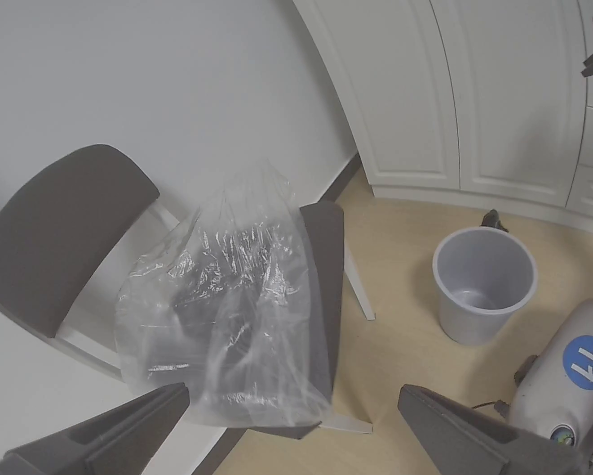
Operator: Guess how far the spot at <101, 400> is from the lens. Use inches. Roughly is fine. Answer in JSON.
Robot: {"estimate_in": 11}
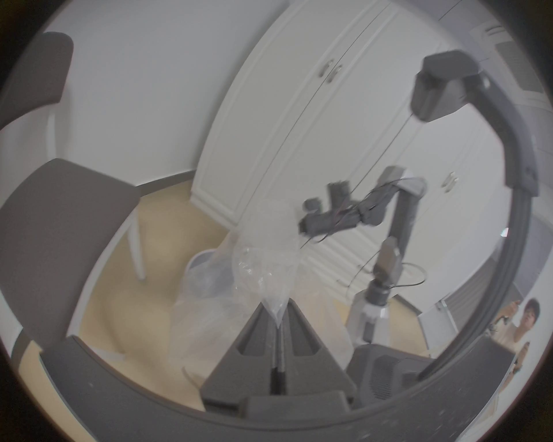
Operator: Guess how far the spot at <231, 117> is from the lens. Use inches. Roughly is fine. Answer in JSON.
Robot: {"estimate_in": 26}
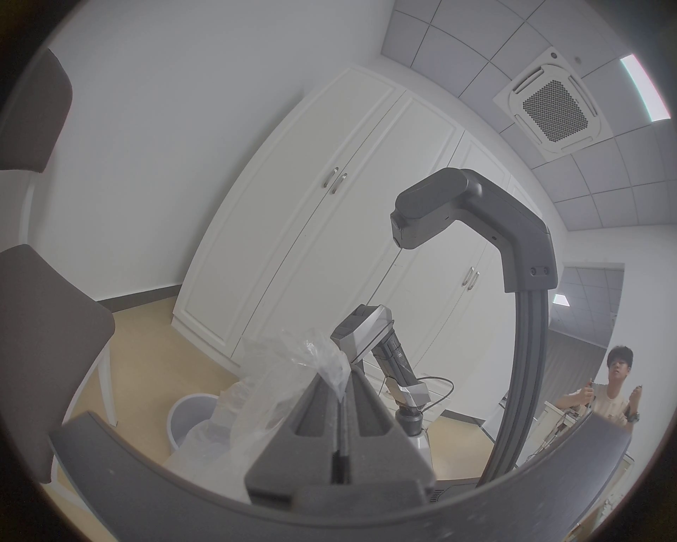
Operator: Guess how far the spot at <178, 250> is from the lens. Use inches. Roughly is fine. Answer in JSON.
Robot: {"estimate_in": 33}
